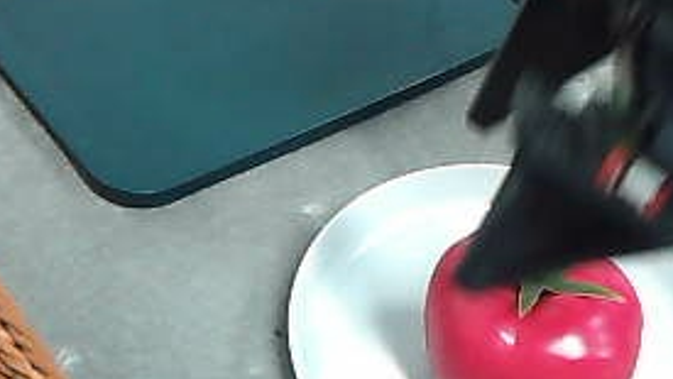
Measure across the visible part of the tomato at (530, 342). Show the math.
Actual size ≈ 7.6 cm
Edge pixels: (426, 326), (636, 359)
Size in pixels = sqrt((636 - 426)^2 + (359 - 326)^2) = 213 px
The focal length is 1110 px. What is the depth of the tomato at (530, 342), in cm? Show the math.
Distance = focal length * actual size / size in pixels = 1110 * 7.6 / 213 = 39.6 cm
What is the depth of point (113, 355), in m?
0.425
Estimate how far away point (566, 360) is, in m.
0.387
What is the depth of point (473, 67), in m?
0.568
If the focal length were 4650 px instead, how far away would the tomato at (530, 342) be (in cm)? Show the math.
Distance = focal length * actual size / size in pixels = 4650 * 7.6 / 213 = 165.9 cm
